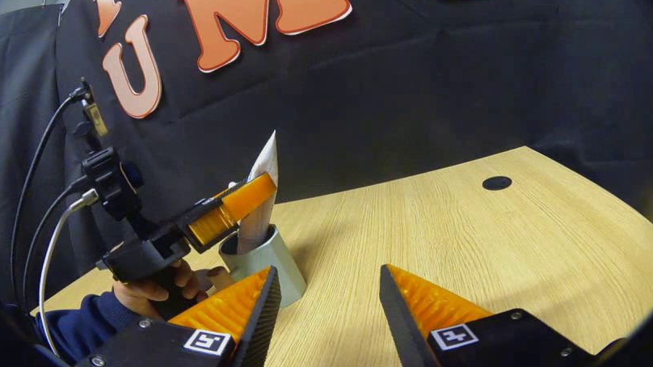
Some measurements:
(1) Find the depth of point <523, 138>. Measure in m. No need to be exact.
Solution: 0.44 m
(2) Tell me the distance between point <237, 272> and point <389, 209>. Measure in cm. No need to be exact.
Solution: 28 cm
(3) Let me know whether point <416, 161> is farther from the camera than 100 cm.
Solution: no
